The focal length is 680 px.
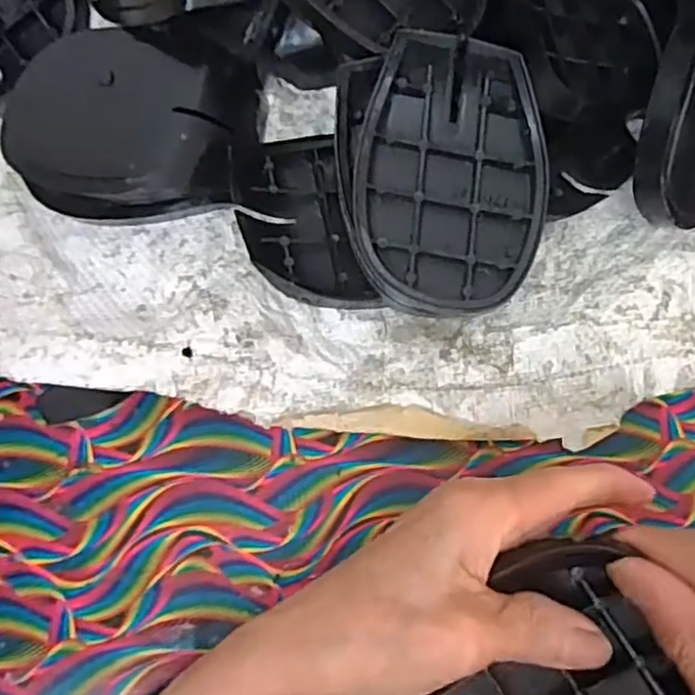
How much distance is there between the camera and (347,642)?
224 mm

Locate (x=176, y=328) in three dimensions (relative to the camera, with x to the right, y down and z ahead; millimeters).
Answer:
(-82, -10, 364)

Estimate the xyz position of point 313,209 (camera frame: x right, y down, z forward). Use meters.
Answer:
(-0.015, -0.075, 0.373)

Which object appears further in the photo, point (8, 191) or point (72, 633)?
point (8, 191)

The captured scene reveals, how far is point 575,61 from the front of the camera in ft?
1.116

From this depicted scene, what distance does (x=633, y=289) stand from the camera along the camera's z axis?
0.335 metres

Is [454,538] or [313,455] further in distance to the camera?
[313,455]

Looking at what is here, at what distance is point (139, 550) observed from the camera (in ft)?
1.166

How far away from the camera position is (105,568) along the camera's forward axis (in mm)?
356

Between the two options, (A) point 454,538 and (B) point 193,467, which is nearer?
(A) point 454,538

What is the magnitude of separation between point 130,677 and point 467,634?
7.56 inches

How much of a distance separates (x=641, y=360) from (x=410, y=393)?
0.391 ft

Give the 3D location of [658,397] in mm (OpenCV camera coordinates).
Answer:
(164, 26, 331)

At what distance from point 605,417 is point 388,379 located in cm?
11.4

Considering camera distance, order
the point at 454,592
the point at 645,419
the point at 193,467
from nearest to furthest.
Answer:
the point at 454,592, the point at 645,419, the point at 193,467

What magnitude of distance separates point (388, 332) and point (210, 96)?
159mm

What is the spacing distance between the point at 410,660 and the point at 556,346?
0.581 ft

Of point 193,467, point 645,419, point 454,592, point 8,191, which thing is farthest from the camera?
point 8,191

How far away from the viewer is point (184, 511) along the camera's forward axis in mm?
359

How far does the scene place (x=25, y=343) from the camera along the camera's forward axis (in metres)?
0.369

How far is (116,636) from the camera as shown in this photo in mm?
348

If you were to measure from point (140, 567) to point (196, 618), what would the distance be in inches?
1.45

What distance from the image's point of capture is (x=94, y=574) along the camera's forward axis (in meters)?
0.356
